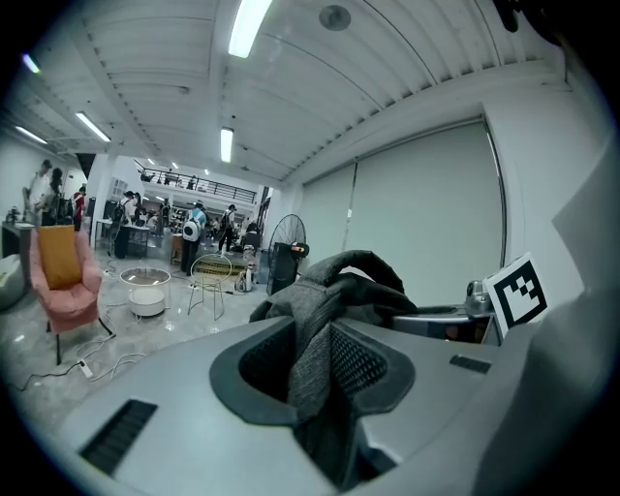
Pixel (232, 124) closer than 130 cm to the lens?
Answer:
No
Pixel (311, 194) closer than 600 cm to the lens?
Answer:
Yes
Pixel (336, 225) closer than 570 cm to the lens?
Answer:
Yes
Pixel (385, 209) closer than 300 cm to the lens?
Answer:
Yes
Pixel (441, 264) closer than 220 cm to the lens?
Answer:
Yes
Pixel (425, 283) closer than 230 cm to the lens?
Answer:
Yes
